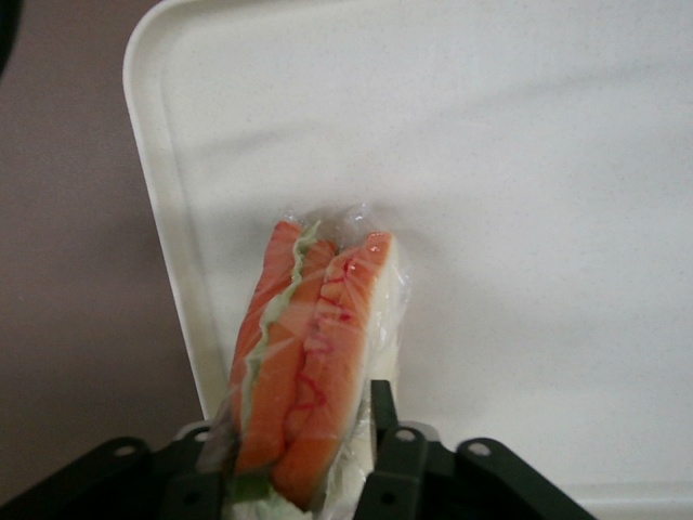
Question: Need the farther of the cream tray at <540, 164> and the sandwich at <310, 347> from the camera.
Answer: The cream tray is farther.

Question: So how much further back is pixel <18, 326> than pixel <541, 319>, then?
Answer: 3.3cm behind.

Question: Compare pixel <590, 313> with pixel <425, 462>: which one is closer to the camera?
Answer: Pixel <425, 462>, I think.

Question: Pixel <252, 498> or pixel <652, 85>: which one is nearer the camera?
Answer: Pretty sure it's pixel <252, 498>.

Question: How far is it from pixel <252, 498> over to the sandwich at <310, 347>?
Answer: About 4.7cm.

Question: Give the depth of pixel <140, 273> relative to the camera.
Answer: Roughly 21.2cm.

